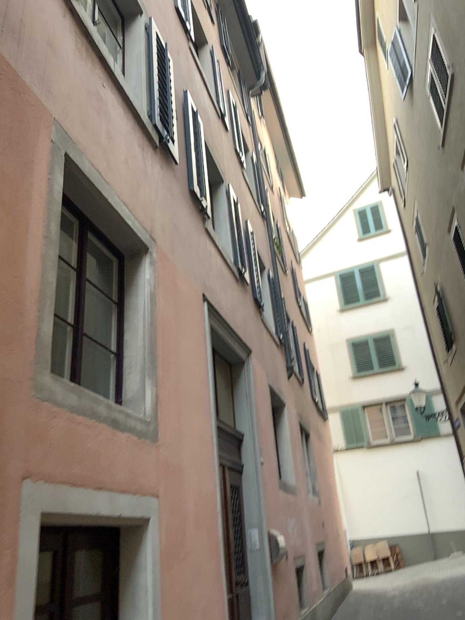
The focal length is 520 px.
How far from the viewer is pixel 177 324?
4.00 metres

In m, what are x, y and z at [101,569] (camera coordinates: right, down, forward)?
(-0.68, 1.35, 2.70)

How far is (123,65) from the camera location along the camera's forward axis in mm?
4488

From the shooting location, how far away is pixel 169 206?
445 cm

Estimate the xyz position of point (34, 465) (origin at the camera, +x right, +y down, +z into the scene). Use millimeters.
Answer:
(-784, 615, 2043)

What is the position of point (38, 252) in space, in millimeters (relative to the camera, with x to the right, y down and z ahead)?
(-875, -254, 2338)

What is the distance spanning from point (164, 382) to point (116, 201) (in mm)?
1249

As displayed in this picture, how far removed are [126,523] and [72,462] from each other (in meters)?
0.61

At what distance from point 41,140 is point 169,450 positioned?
204 centimetres

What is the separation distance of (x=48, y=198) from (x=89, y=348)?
1.34 metres

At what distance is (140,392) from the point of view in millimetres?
3285

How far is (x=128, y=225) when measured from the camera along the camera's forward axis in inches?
137

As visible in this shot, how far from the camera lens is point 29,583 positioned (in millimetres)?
1909

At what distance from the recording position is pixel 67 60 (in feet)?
9.83

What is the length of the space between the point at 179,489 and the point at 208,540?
613mm

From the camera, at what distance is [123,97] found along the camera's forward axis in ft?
12.6

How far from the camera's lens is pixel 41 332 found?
2.24 meters

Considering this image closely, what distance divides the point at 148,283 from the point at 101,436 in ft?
4.48
